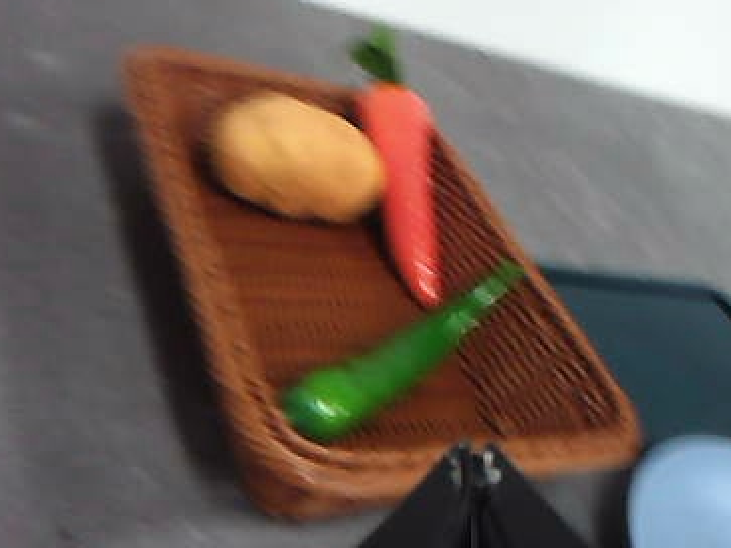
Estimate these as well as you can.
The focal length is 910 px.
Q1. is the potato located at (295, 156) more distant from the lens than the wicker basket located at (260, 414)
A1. Yes.

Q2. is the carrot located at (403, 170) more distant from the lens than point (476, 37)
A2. No.

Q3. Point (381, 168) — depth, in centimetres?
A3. 51.6 cm or so.

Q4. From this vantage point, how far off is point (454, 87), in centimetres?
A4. The depth is 79.9 cm.

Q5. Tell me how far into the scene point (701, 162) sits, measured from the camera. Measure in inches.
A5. 36.2 in.

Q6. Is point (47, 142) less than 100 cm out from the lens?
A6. Yes.

